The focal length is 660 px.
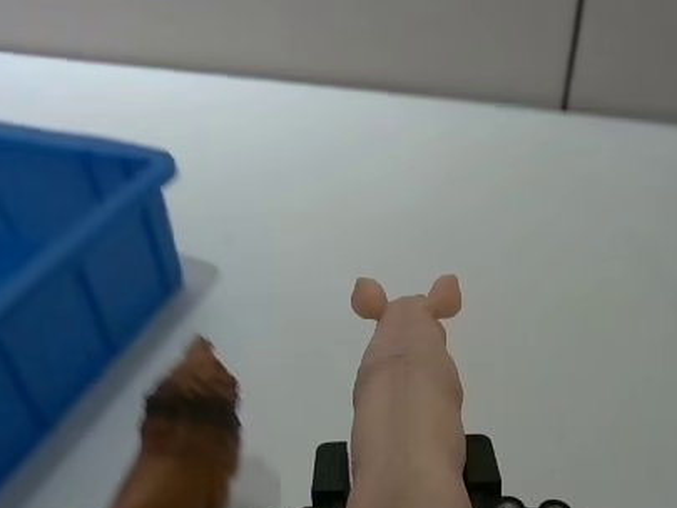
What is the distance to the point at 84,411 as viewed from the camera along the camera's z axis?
29.2 cm

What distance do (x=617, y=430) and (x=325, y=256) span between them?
0.181 metres

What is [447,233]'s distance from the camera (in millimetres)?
386

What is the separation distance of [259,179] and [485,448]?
322 millimetres

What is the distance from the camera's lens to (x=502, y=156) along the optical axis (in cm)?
45.6

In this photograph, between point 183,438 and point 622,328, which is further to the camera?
point 622,328

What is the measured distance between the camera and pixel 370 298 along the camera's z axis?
0.609ft

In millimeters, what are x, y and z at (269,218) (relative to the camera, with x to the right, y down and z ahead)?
(-41, -22, 411)

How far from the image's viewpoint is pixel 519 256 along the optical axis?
363mm

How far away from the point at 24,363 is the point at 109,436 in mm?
48

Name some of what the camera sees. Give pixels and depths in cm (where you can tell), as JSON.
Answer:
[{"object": "blue box", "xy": [22, 249]}, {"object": "pink pig doll", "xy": [405, 395], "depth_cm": 15.3}]

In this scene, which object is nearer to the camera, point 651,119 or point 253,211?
point 253,211

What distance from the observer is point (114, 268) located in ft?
0.991

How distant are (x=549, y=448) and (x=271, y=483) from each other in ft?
0.372

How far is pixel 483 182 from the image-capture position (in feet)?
1.405

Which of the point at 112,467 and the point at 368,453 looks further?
the point at 112,467

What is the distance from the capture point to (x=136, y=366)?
31.3 cm

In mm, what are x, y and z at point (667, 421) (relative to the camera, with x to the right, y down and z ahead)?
(140, 71, 266)
